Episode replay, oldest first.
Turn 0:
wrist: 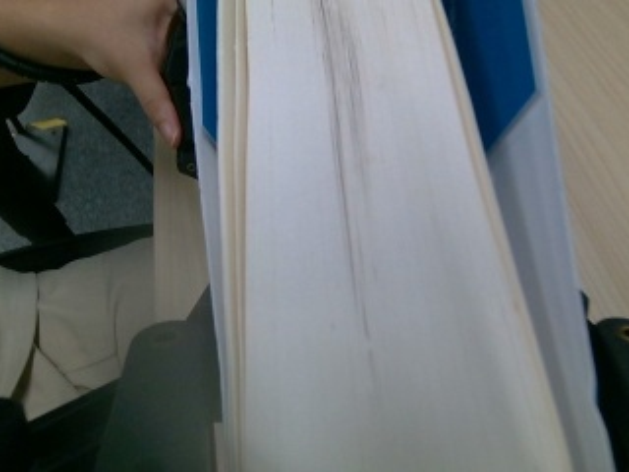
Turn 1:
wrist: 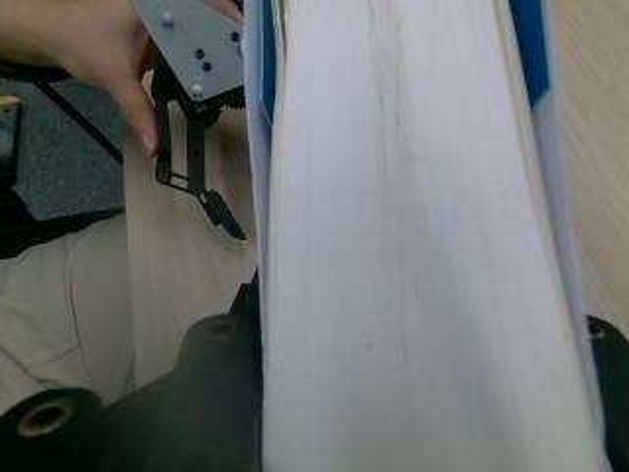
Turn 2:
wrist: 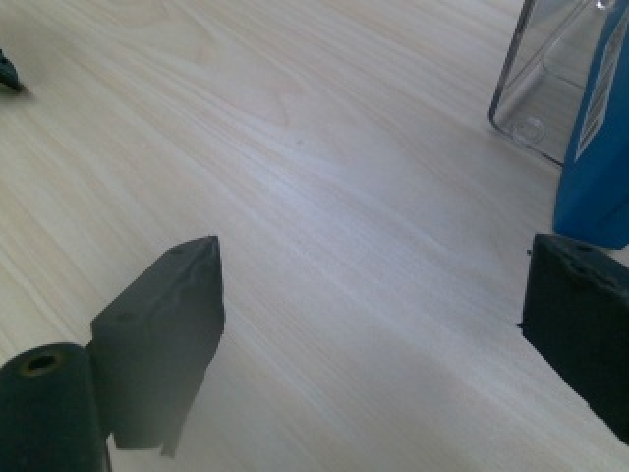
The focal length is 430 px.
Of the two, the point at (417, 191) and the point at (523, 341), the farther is the point at (417, 191).
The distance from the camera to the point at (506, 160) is 0.202 metres.
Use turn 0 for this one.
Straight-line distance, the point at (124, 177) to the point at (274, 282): 1.409 metres.
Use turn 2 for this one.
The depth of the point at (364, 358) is 0.181 metres.
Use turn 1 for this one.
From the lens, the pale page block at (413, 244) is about 0.066 metres away.
